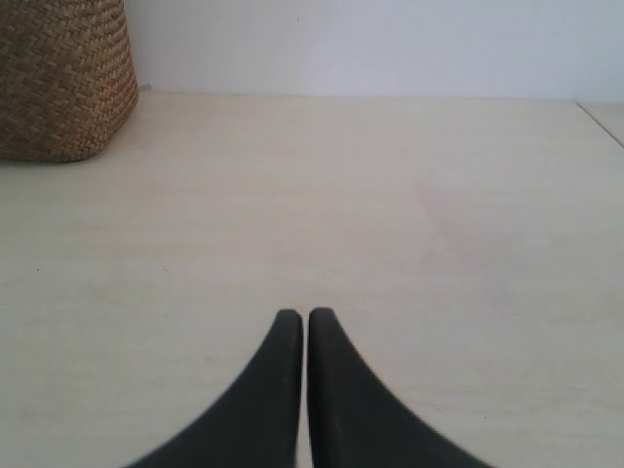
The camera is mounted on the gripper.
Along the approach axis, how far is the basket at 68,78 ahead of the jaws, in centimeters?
34.7

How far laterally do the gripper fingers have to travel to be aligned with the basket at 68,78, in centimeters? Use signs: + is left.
+21.1

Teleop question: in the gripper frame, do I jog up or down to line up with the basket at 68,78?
up

